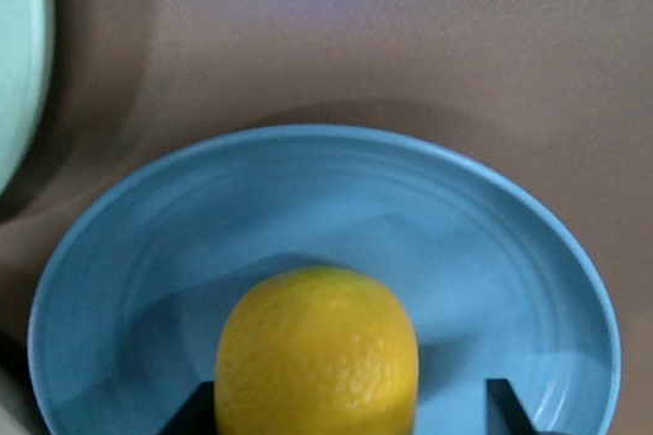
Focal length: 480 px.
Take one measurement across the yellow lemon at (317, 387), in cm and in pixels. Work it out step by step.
Physical size: about 5.9 cm
Edges: (214, 387), (417, 387)
Apparent size = 417 - 214 = 203 px
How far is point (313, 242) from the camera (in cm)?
15.7
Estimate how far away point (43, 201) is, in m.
0.160
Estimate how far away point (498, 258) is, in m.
0.157
